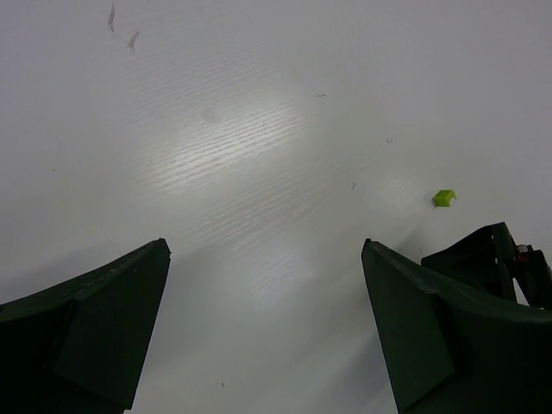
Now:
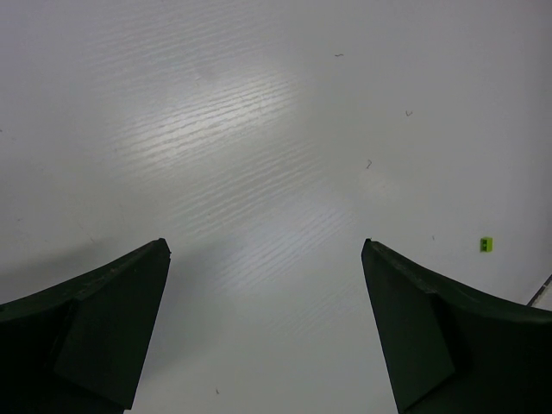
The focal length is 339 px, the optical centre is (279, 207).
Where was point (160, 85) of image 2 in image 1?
[172, 129]
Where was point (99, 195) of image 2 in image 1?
[125, 217]
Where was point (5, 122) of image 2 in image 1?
[57, 164]
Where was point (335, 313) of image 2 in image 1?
[327, 318]
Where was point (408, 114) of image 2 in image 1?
[389, 140]
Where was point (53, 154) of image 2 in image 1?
[90, 187]
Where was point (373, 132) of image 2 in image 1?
[356, 158]
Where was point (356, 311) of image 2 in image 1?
[348, 317]
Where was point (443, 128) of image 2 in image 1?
[425, 151]
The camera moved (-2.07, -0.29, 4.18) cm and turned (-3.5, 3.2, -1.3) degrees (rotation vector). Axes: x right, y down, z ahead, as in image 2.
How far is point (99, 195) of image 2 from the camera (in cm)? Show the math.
In image 1: (125, 217)
Lens distortion: small
With the camera's turn undone = (125, 217) rotated by (3.5, -3.2, 1.3) degrees = (102, 192)
Parallax in x = 102 - 99 = 3 px, too small to triangulate
Depth by eye ≈ 17.8 cm
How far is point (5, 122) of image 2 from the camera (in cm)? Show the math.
In image 1: (57, 164)
Lens distortion: small
With the camera's turn undone = (57, 164) rotated by (3.5, -3.2, 1.3) degrees = (28, 135)
Parallax in x = 28 - 5 = 23 px
Pixels from centre = 28 - 279 = -251 px
Depth = (focal length * move right - pixels from centre * move ahead) / parallax = (339 * (-2.07) - (-251) * 4.18) / 23 = (-701.73 - (-1049.18)) / 23 = 347.45 / 23 = 15.1 cm
